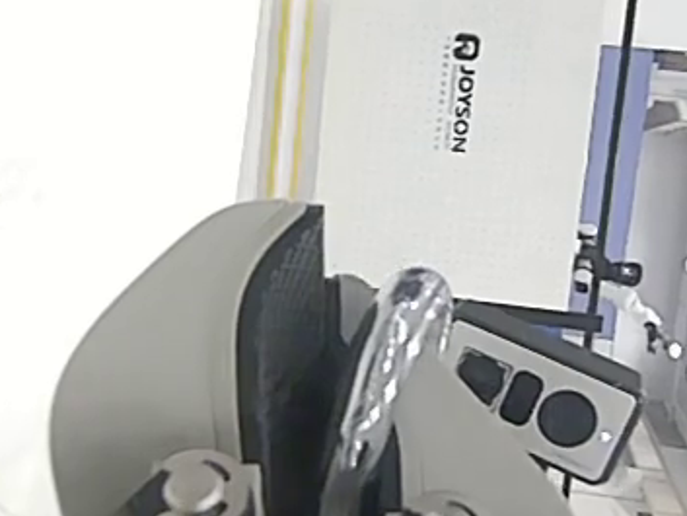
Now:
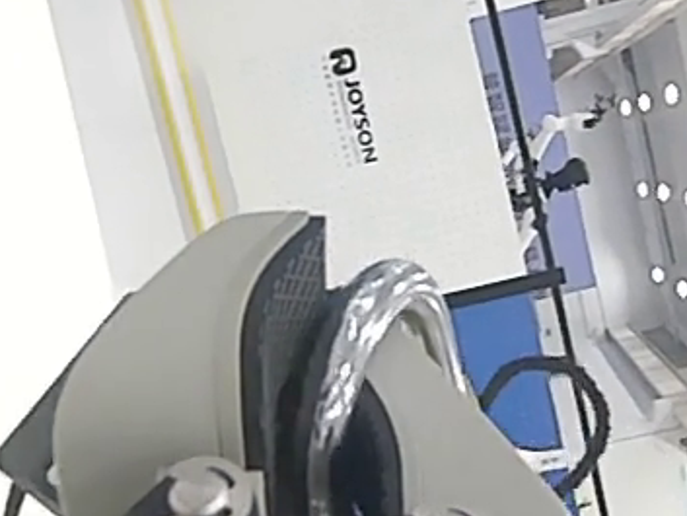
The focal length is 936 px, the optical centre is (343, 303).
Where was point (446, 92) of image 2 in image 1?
[550, 109]
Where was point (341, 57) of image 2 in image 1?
[465, 42]
